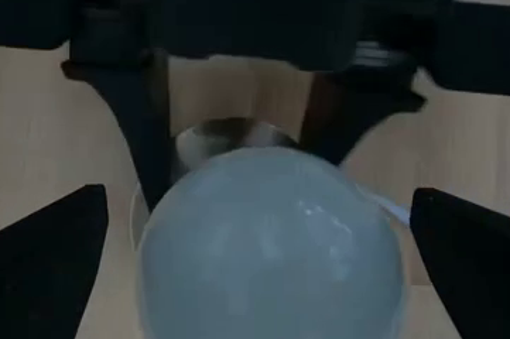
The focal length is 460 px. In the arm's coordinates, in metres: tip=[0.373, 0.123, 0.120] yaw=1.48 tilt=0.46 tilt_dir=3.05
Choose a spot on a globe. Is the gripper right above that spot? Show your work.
Globe: at (270, 270)
Spot straight below the gripper: (258, 201)
Gap right in the image: about 0.001 m
Gap up in the image: about -0.012 m
Image right, in the arm's axes = (cos(yaw), sin(yaw)) = (cos(1.48), sin(1.48)) = (0.091, 0.996)
Image up, in the arm's axes = (-sin(yaw), cos(yaw)) = (-0.996, 0.091)
Move = gap right * image right + gap up * image up = 0.001 * (0.091, 0.996) + (-0.012) * (-0.996, 0.091) = (0.012, 0.000) m
New position = tip + move = (0.373, 0.123) + (0.012, 0.000) = (0.385, 0.123) m
Length of the move = sqrt(0.012^2 + 0.000^2) = 0.012 m
Lined up (within 0.02 m)? 0.012 < 0.02, so yes
